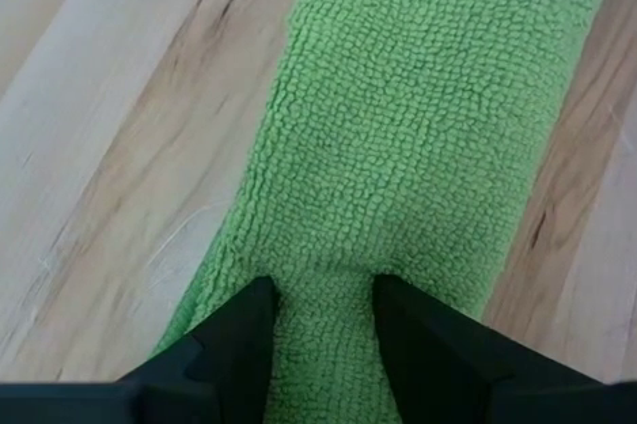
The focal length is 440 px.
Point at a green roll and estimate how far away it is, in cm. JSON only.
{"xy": [325, 264], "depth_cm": 9.8}
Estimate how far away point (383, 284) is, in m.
0.099
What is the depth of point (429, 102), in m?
0.099
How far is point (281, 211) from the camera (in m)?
0.099
